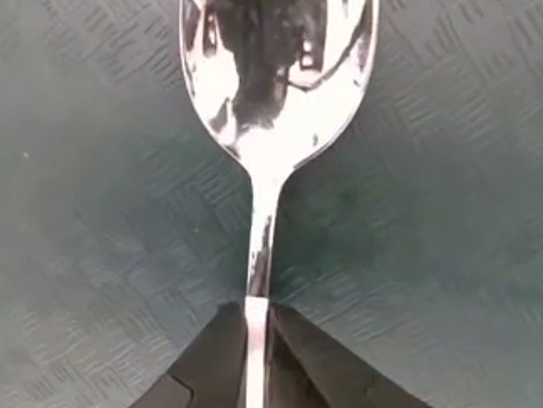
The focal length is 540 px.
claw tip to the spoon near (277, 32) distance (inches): 2.2
